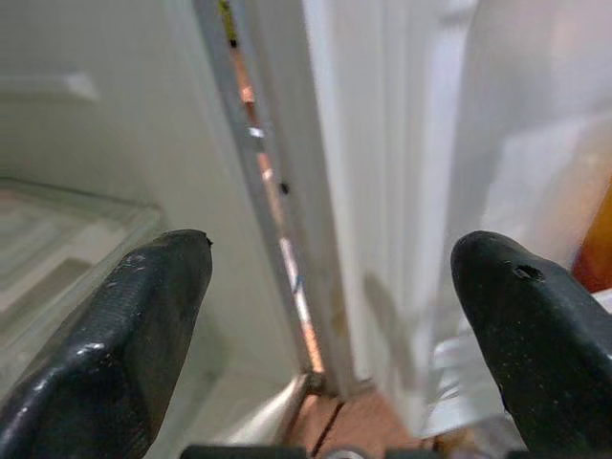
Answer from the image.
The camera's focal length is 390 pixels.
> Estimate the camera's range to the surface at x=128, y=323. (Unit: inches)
2.4 inches.
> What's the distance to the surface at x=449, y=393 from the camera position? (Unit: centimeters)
28.2 centimeters.
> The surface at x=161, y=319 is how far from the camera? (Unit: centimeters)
6.9 centimeters.
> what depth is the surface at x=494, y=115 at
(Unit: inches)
8.7 inches.
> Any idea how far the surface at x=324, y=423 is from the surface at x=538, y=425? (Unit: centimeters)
39.1 centimeters.
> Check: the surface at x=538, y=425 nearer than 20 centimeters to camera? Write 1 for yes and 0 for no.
1
